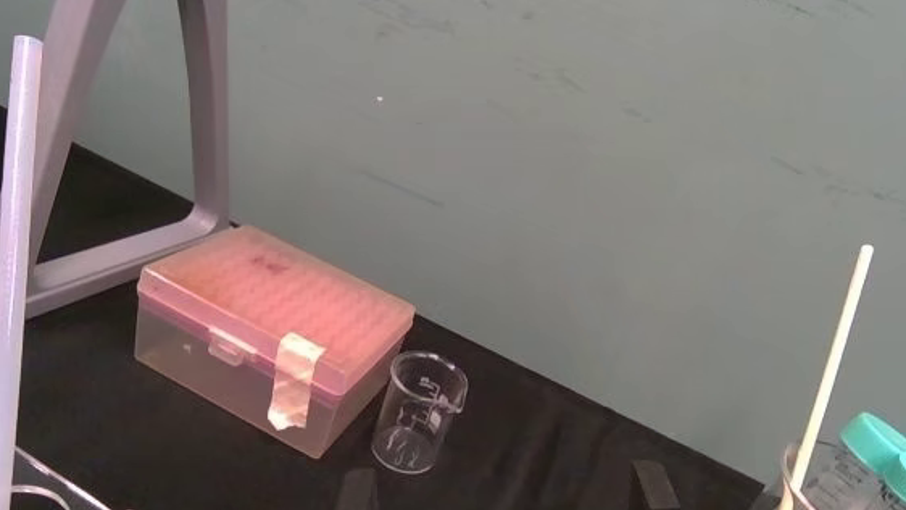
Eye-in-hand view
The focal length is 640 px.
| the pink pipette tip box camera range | 11.2 inches |
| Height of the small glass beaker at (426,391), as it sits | 1.8 inches |
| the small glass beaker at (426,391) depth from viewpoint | 13.0 inches |
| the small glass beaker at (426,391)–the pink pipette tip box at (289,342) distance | 3.2 inches |
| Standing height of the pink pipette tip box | 2.2 inches |
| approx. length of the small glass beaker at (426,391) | 2.4 inches |
